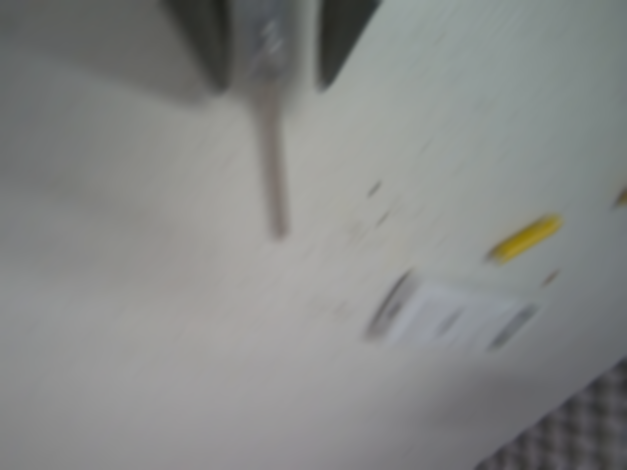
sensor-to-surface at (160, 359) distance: 0.16 m
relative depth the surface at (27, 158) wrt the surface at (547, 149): -0.10 m
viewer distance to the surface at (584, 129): 0.18 m
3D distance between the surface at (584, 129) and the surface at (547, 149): 0.03 m
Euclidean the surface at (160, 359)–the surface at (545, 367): 0.47 m
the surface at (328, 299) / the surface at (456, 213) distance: 0.10 m
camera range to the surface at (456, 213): 0.18 m
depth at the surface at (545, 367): 0.40 m
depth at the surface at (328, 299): 0.18 m
